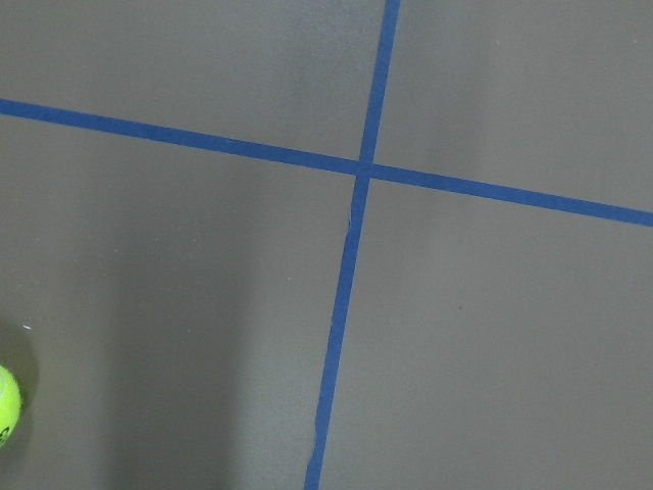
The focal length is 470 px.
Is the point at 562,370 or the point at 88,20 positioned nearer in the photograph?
the point at 88,20

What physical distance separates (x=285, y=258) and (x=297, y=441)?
0.422 feet

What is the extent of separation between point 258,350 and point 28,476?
0.179m

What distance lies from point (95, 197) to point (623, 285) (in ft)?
1.240

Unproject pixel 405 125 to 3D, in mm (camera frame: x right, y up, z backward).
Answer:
(55, 83, -329)

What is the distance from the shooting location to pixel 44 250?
12.50 inches

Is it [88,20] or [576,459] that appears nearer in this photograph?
[88,20]

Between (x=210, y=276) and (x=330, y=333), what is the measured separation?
9.2 centimetres

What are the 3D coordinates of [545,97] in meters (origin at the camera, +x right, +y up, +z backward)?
(0.155, 0.104, -0.334)

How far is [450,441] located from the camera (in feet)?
1.104

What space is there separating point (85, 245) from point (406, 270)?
221 millimetres

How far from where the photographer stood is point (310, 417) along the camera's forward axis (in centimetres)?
33.1

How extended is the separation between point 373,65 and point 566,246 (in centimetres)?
18.8

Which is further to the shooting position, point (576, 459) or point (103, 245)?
point (576, 459)

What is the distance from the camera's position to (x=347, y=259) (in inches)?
12.97

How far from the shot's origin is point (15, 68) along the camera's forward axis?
0.314m

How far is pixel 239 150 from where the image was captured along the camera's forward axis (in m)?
0.323

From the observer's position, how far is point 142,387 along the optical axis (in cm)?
32.3

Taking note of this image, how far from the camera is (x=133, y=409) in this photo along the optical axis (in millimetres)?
323

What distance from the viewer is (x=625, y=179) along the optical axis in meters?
0.339

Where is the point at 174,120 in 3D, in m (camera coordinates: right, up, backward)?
(-0.103, 0.083, -0.320)
